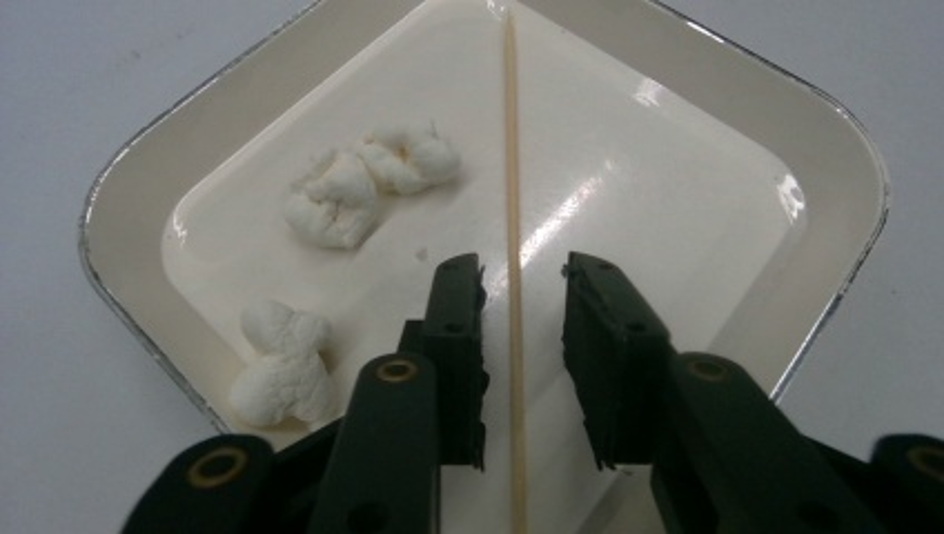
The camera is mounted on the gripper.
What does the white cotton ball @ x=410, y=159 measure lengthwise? 2.3 cm.
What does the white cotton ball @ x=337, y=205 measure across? 2.2 cm.
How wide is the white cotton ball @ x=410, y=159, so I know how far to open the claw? 1.6 cm.
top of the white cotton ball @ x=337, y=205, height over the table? 1.7 cm.
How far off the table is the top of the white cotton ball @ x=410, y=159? 1.8 cm.
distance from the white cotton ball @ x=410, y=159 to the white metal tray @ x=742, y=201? 8.9 cm.
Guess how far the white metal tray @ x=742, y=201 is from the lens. 12.9 cm.
